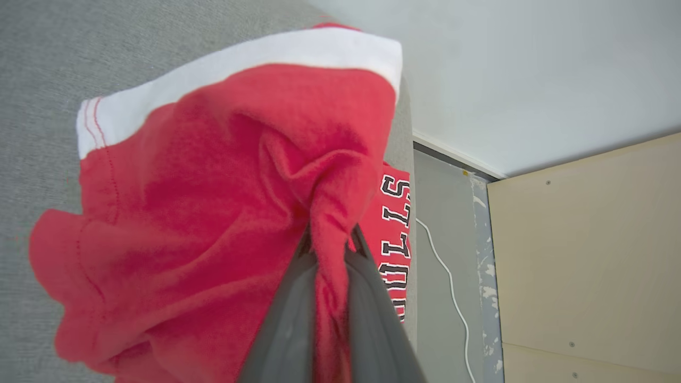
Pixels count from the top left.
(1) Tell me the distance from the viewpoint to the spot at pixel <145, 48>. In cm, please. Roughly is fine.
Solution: 19
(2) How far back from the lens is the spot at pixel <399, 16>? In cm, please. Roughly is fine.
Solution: 44
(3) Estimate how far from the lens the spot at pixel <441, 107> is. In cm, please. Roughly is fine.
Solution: 65
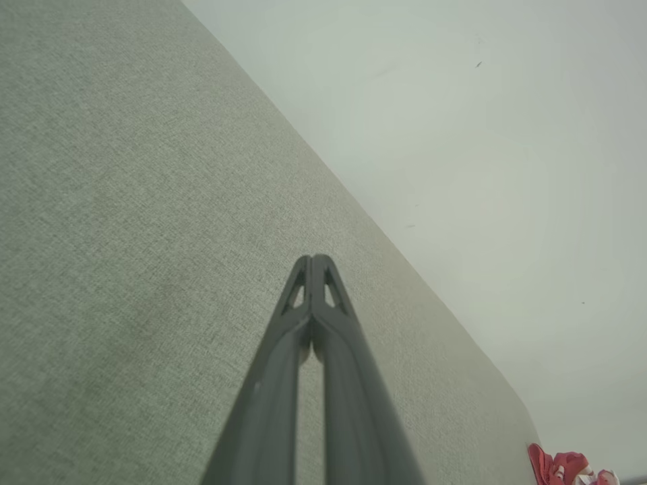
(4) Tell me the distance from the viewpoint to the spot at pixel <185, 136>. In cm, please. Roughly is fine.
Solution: 23
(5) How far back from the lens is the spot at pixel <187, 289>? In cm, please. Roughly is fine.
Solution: 17
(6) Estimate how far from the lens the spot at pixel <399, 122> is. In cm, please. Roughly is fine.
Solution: 59
